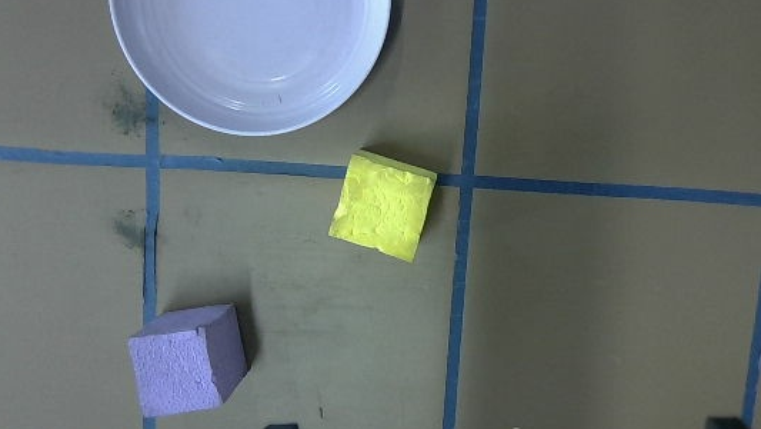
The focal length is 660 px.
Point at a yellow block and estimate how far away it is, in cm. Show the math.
Location: (380, 212)
Opposite edges: (341, 192), (425, 218)
Size in pixels = √((425 − 341)² + (218 − 192)²) = 88 px
Actual size ≈ 5.9 cm
Depth = focal length × actual size / size in pixels = 660 × 5.9 / 88 = 44.3 cm
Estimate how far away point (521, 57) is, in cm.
49.2
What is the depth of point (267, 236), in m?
0.509
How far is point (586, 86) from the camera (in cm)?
49.5
